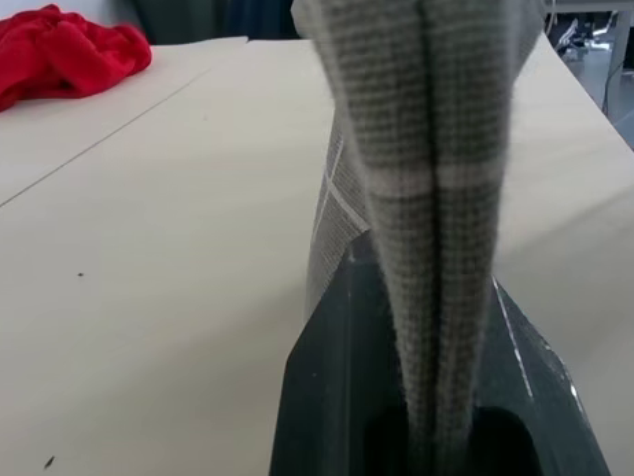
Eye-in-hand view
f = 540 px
what depth is the surface at 72,144 at
Answer in a sentence. It's about 41.1cm away.
what depth is the surface at 72,51 at
Answer in a sentence. It's about 53.4cm away.
what depth is the surface at 37,32 at
Answer in a sentence. It's about 54.4cm away.
what depth is the surface at 443,434 at
Answer in a sentence. It's about 5.9cm away.
